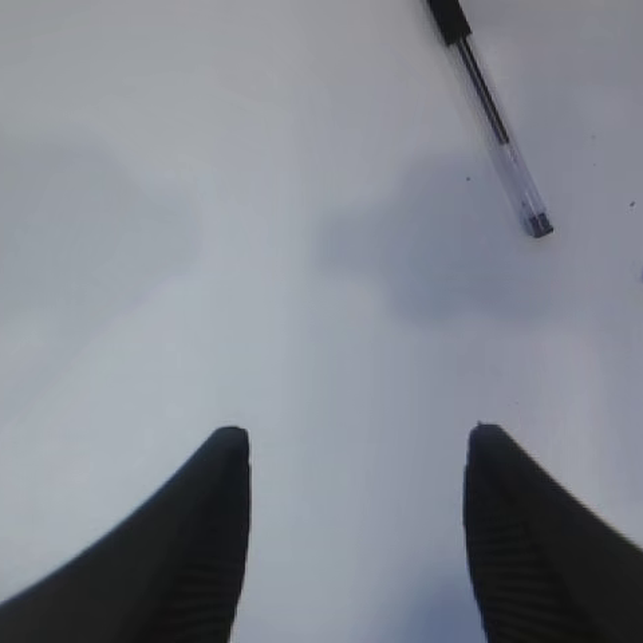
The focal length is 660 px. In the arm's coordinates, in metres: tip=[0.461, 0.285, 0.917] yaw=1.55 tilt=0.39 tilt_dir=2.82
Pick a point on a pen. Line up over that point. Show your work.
Pen: pixel (503, 137)
Where the gripper would land: (311, 380)
Offset right in the picture ≈ 0.076 m
Offset up in the picture ≈ 0.098 m
Picture right, in the arm's axes = (cos(yaw), sin(yaw)) = (cos(1.55), sin(1.55)) = (0.021, 1.000)
Picture up, in the arm's axes = (-sin(yaw), cos(yaw)) = (-1.000, 0.021)
Move = offset right * picture right + offset up * picture up = 0.076 * (0.021, 1.000) + 0.098 * (-1.000, 0.021) = (-0.096, 0.078) m
Target = tip + move = (0.461, 0.285) + (-0.096, 0.078) = (0.365, 0.363) m
Length of the move = sqrt((-0.096)^2 + 0.078^2) = 0.124 m
Lined up already (within 0.02 m)? 0.124 >= 0.02, so no
